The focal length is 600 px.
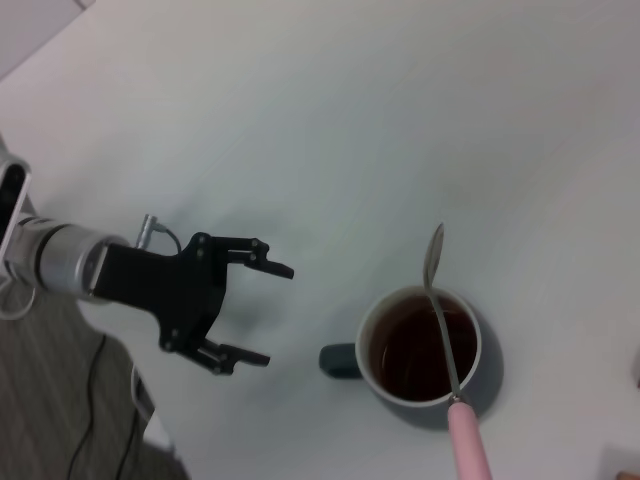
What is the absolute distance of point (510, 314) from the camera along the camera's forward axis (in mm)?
446

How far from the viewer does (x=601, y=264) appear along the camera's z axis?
438 mm

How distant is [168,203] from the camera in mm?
597

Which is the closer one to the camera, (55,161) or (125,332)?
(125,332)

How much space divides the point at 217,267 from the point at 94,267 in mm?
99

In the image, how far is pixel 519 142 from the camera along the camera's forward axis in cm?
49.5

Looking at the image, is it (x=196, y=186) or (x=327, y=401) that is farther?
(x=196, y=186)

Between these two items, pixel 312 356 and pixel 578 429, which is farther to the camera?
pixel 312 356

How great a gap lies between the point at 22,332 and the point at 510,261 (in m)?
1.66

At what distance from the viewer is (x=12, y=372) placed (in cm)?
170.4

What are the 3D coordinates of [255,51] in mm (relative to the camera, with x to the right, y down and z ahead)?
(-74, -199, 636)

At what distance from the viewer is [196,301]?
41.0cm

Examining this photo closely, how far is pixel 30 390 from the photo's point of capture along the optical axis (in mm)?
1658

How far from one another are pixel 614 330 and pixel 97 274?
36.8 cm

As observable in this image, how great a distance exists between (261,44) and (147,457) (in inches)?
45.59

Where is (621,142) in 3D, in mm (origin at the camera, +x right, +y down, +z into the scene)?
(225, -75, 467)

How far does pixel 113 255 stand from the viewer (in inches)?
17.61

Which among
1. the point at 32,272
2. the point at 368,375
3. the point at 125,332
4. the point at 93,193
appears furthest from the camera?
the point at 93,193

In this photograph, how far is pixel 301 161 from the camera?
22.13 inches

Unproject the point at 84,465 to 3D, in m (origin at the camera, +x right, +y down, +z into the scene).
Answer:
(-0.598, 0.554, 1.511)

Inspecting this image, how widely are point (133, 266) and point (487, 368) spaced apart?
0.27 meters

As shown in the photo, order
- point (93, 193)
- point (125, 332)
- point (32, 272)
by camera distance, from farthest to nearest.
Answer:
point (93, 193) > point (125, 332) > point (32, 272)

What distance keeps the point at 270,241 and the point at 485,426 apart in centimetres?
23.6
